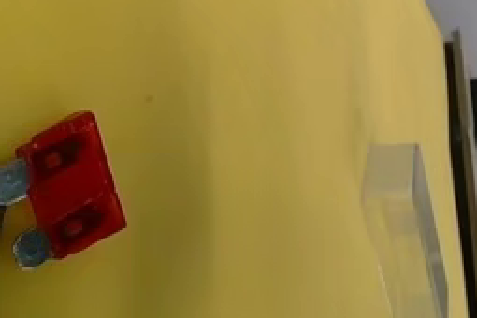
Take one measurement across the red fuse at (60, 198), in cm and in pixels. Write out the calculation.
Real span ≈ 1.7 cm
Edges: (36, 137), (80, 249)
Span in pixels = √((80 − 36)² + (249 − 137)²) = 120 px
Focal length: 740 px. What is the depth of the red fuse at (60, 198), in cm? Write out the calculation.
Distance from the camera = focal length × real span ÷ span in pixels = 740 × 1.7 ÷ 120 = 10.5 cm
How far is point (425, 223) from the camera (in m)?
0.32
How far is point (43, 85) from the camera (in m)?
0.12
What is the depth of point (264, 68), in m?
0.22
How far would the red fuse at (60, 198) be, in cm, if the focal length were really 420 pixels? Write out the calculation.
Distance from the camera = focal length × real span ÷ span in pixels = 420 × 1.7 ÷ 120 = 6.0 cm
